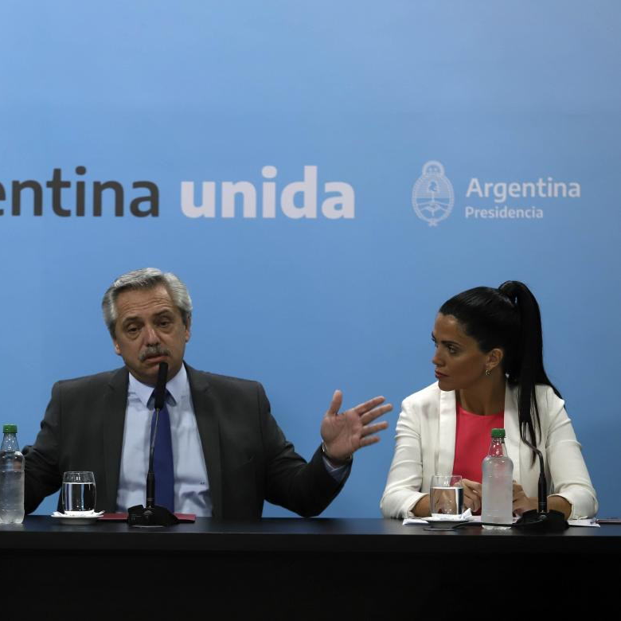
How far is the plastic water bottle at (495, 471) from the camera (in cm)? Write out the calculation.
Edge pixels: (497, 428), (497, 524)
True size across the line of sight: about 24.0 cm
Size in the image = 524 - 428 = 96 px
Focal length: about 2080 px
Depth = focal length * true size / size in the image = 2080 * 24.0 / 96 = 520.0 cm
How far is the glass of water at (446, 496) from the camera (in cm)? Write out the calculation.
Edge pixels: (446, 475), (446, 517)
True size across the line of sight: about 10.5 cm
Size in the image = 517 - 475 = 42 px
Depth = focal length * true size / size in the image = 2080 * 10.5 / 42 = 520.0 cm
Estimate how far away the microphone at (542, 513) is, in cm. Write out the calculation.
Edge pixels: (540, 454), (516, 528)
True size across the line of sight: about 18.5 cm
Size in the image = sqrt((540 - 516)^2 + (528 - 454)^2) = 78 px
Depth = focal length * true size / size in the image = 2080 * 18.5 / 78 = 493.3 cm
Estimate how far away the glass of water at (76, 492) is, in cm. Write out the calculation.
Edge pixels: (76, 471), (76, 512)
True size across the line of sight: about 10.4 cm
Size in the image = 512 - 471 = 41 px
Depth = focal length * true size / size in the image = 2080 * 10.4 / 41 = 527.6 cm
